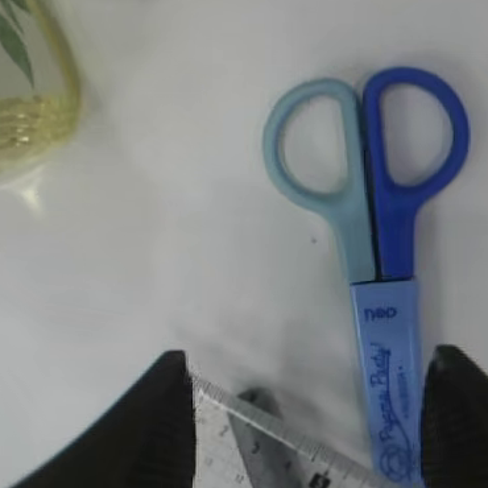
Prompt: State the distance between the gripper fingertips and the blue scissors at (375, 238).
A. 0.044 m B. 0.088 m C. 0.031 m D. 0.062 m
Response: D. 0.062 m

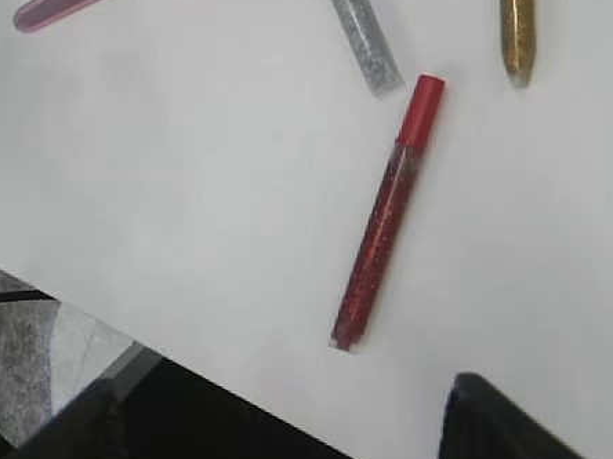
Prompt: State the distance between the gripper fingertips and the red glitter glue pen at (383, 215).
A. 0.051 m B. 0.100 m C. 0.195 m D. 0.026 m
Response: C. 0.195 m

